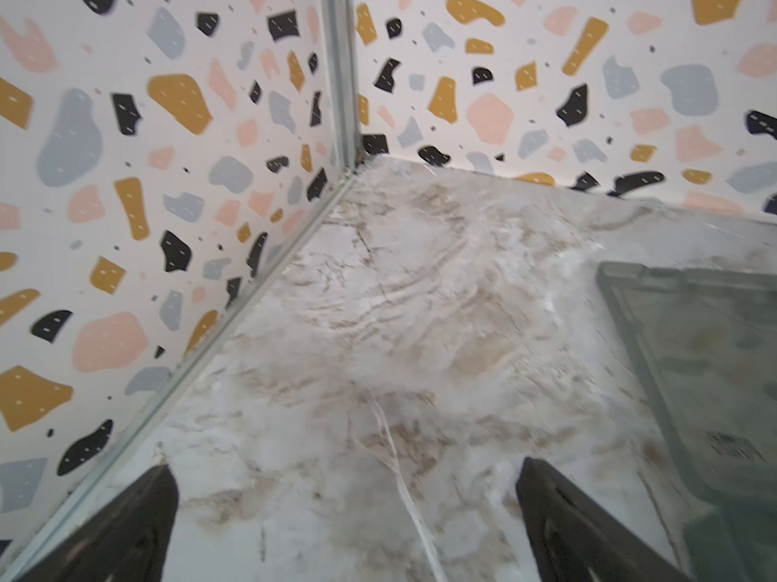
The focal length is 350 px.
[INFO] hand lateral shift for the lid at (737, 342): Right by 0.315m.
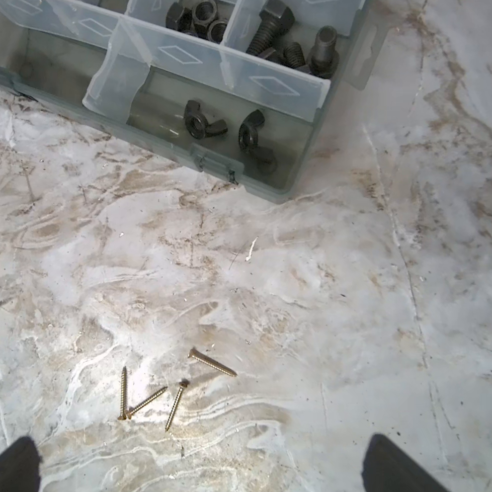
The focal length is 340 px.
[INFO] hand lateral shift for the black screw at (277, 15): Right by 0.056m.
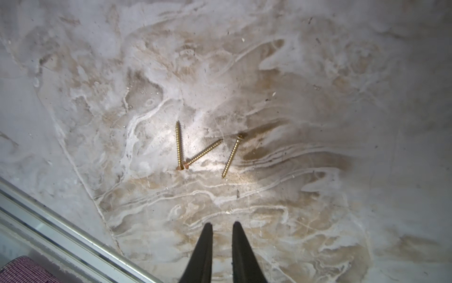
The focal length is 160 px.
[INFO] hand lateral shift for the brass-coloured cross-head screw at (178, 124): Left by 0.035m.
